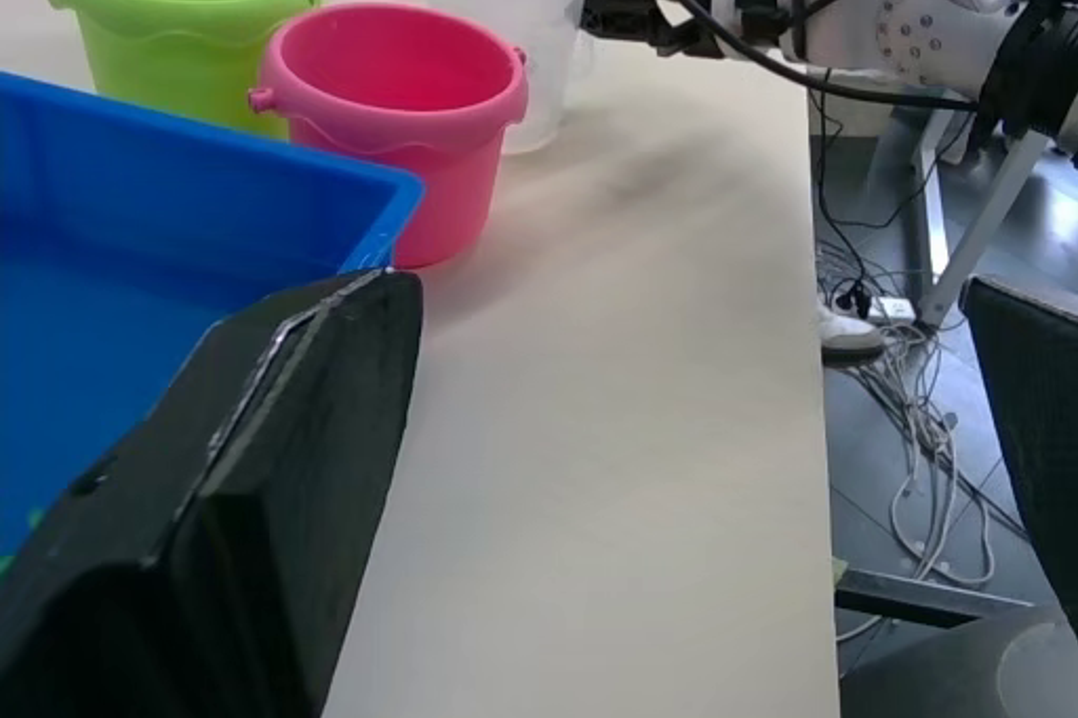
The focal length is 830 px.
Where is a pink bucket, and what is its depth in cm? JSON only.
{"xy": [401, 85], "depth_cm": 37.9}
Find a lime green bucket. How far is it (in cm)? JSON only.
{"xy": [194, 36], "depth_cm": 33.7}
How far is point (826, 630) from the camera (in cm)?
26.5
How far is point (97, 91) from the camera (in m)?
0.375
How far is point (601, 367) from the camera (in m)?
0.342
